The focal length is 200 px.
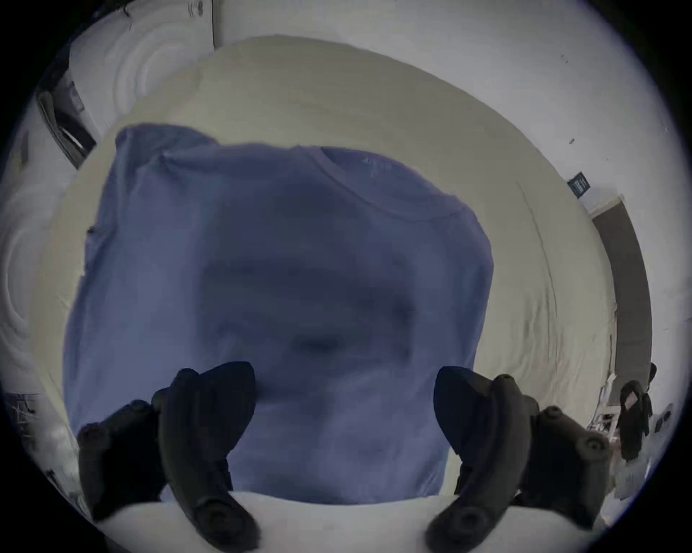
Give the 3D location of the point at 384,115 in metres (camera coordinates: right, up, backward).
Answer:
(0.052, 0.224, -0.220)

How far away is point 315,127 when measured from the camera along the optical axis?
18.5 cm

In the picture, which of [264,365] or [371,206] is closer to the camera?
[264,365]

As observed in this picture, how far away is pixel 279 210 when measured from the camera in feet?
0.494

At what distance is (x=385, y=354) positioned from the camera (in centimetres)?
14.3

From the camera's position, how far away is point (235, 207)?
0.142m

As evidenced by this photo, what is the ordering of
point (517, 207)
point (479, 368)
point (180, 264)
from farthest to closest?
point (517, 207), point (479, 368), point (180, 264)

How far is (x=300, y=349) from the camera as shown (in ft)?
0.431

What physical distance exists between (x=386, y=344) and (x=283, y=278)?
8.9 centimetres

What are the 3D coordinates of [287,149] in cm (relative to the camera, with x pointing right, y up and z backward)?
(-5.7, 12.1, -16.5)

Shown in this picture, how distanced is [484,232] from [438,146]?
135 millimetres

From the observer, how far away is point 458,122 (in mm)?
280

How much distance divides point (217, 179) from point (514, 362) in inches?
14.00

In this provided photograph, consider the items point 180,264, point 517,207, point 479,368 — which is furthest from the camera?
point 517,207

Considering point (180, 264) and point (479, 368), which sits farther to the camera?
point (479, 368)

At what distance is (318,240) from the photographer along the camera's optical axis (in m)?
0.152

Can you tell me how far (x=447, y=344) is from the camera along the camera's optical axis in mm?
156

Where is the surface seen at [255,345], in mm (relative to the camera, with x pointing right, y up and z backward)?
(-61, -46, -125)

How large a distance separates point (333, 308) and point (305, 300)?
0.81 inches

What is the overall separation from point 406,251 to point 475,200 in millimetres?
139

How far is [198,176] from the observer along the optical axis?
0.462 ft

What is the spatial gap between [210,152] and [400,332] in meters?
0.246

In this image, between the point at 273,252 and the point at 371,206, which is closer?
the point at 273,252
